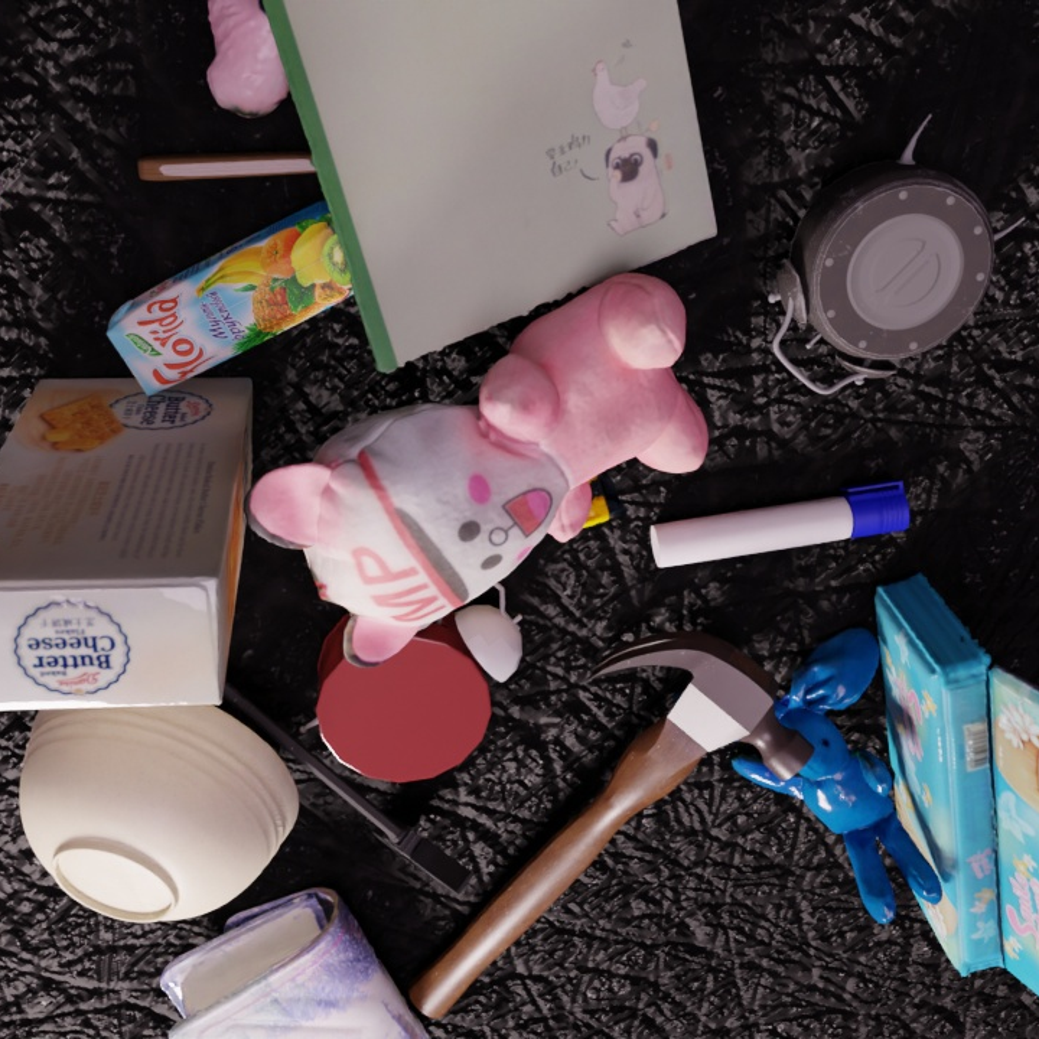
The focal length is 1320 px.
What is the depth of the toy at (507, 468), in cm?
61.1
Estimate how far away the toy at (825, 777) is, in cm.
74.8
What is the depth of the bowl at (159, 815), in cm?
69.6
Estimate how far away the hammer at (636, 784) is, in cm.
77.2
